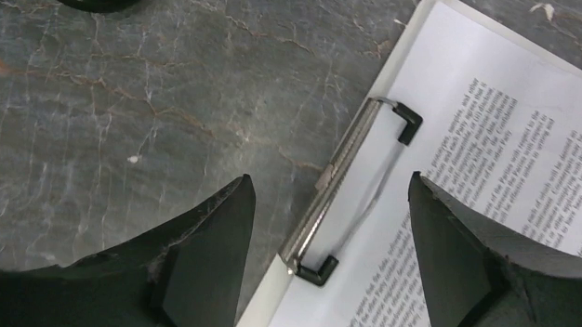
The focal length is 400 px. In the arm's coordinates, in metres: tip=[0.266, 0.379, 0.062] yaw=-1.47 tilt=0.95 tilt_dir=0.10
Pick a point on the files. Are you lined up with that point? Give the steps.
Files: at (538, 158)
Where the gripper would land if it went straight down: (332, 179)
Error right in the image ≈ 0.103 m
Error up in the image ≈ 0.011 m
Image right, in the arm's axes = (cos(yaw), sin(yaw)) = (cos(-1.47), sin(-1.47)) = (0.101, -0.995)
Image up, in the arm's axes = (-sin(yaw), cos(yaw)) = (0.995, 0.101)
Move = error right × image right + error up × image up = 0.103 × (0.101, -0.995) + 0.011 × (0.995, 0.101) = (0.021, -0.101) m
Target = tip + move = (0.266, 0.379) + (0.021, -0.101) = (0.287, 0.278) m
Distance to move = √(0.021² + (-0.101)²) = 0.103 m
Lined up (within 0.02 m)? 0.103 ≥ 0.02, so no
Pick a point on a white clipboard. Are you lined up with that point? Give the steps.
White clipboard: at (264, 324)
Where the gripper would land if it went straight down: (332, 179)
Error right in the image ≈ -0.033 m
Error up in the image ≈ -0.071 m
Image right, in the arm's axes = (cos(yaw), sin(yaw)) = (cos(-1.47), sin(-1.47)) = (0.101, -0.995)
Image up, in the arm's axes = (-sin(yaw), cos(yaw)) = (0.995, 0.101)
Move = error right × image right + error up × image up = -0.033 × (0.101, -0.995) + (-0.071) × (0.995, 0.101) = (-0.074, 0.026) m
Target = tip + move = (0.266, 0.379) + (-0.074, 0.026) = (0.192, 0.405) m
Distance to move = √((-0.074)² + 0.026²) = 0.078 m
Lined up (within 0.02 m)? 0.078 ≥ 0.02, so no
